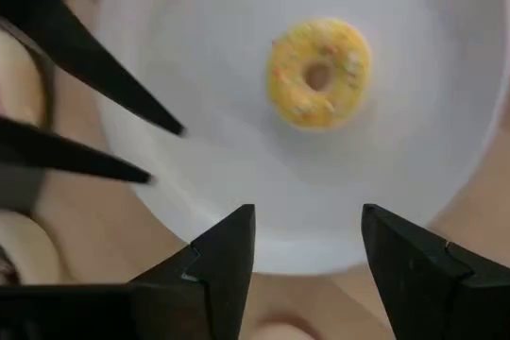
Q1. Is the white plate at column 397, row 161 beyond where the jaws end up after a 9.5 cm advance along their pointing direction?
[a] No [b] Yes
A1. [a] No

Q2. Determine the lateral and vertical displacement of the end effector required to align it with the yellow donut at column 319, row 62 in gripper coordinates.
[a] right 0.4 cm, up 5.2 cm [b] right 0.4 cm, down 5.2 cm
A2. [a] right 0.4 cm, up 5.2 cm

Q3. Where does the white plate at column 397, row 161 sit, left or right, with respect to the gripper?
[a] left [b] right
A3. [b] right

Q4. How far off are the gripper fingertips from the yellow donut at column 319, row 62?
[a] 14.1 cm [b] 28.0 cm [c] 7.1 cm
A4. [c] 7.1 cm

